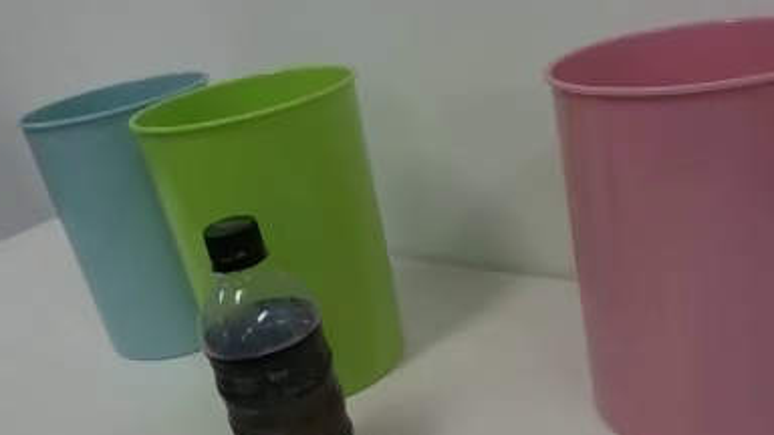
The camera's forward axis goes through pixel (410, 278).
pos of the bottle relative to cam, x right, y up, z backward, in centimetres
Answer:
(-7.6, -4.1, -42.5)
